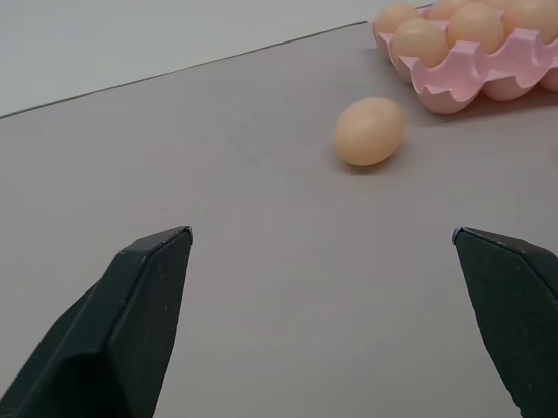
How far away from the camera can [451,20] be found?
11.96 inches

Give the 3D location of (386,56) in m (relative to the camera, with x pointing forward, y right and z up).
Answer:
(0.330, 0.089, 0.126)

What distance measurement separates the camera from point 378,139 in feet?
0.768

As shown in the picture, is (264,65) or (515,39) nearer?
(515,39)

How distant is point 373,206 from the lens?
0.226m

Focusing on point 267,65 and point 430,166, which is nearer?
point 430,166

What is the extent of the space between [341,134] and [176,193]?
0.353 feet

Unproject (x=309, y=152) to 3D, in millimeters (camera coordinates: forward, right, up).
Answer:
(268, 20, 38)

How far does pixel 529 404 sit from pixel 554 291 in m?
0.023

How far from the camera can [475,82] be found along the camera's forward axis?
0.903 feet

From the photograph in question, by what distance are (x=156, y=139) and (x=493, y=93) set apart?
240 millimetres

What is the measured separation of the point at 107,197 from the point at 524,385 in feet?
0.789

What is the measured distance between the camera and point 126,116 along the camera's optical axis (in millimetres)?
322

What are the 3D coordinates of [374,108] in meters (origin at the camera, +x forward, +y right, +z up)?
(0.238, 0.057, 0.060)

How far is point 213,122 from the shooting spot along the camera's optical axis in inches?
12.01

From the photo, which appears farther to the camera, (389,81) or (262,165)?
(389,81)

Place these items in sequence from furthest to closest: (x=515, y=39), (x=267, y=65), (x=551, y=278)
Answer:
(x=267, y=65) → (x=515, y=39) → (x=551, y=278)

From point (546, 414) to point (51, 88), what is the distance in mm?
424

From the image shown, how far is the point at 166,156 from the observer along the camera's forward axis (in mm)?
279

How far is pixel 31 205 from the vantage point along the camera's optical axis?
25.3cm

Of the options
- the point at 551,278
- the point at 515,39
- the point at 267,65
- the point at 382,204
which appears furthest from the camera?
the point at 267,65

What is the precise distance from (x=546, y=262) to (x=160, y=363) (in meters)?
0.076

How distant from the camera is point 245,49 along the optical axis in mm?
397
